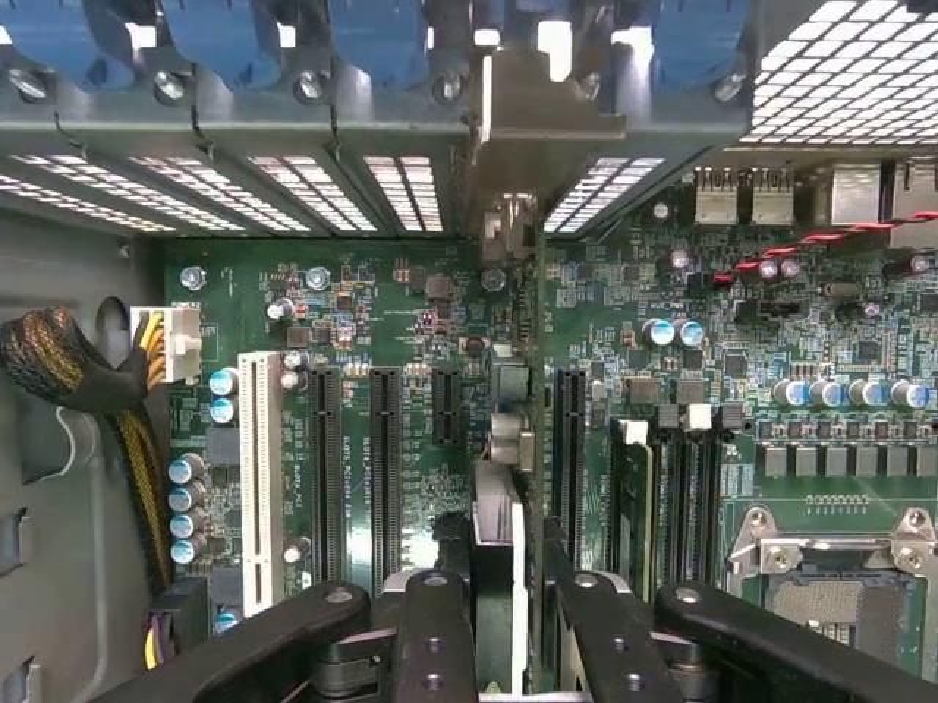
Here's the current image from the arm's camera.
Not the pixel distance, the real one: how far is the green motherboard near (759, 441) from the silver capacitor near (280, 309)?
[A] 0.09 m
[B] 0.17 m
B
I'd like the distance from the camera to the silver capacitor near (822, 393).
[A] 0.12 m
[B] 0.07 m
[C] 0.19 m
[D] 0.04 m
C
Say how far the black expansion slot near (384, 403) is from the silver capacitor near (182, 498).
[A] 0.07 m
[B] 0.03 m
A
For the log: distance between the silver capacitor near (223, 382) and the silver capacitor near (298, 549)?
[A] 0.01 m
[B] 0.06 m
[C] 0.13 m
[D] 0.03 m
B
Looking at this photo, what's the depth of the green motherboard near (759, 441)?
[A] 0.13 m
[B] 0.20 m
B
